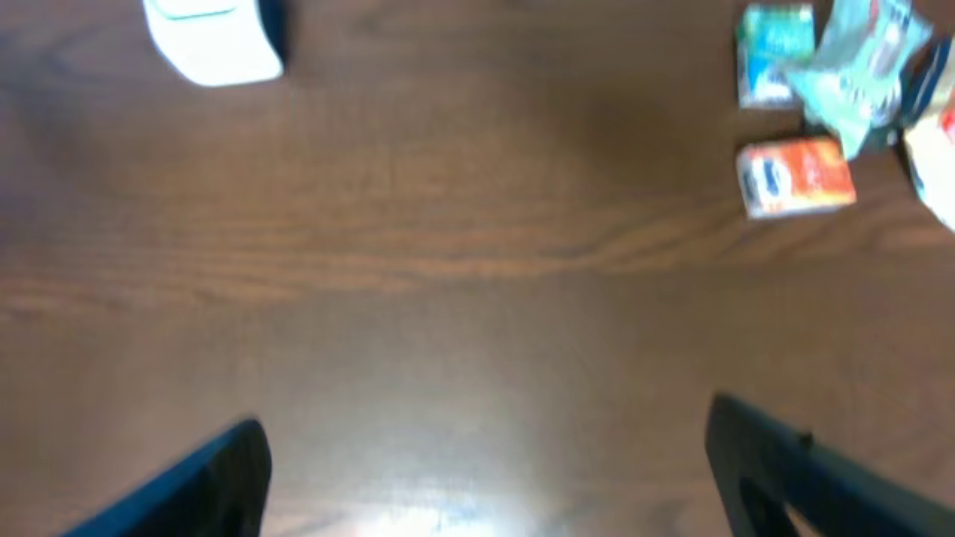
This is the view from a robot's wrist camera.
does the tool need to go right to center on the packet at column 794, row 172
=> Yes
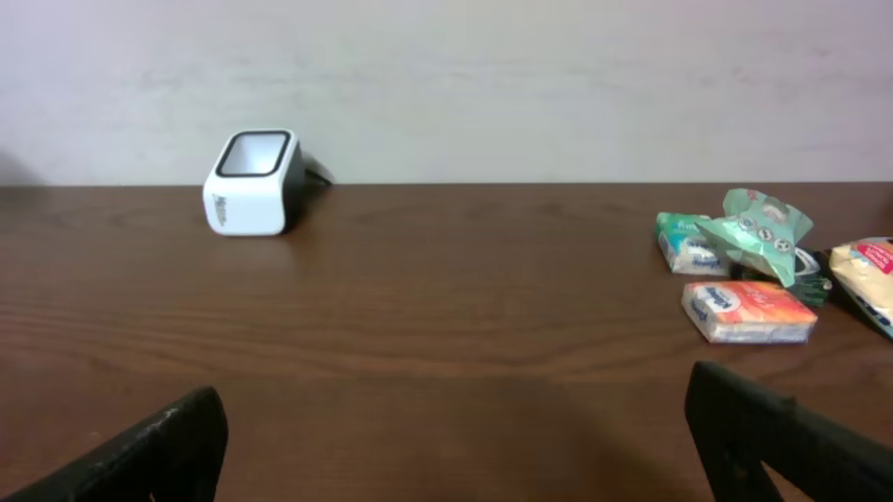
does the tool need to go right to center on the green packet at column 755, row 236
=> Yes
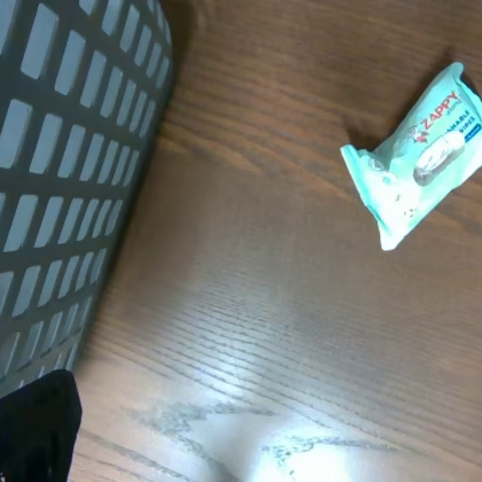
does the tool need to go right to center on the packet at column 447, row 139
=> Yes
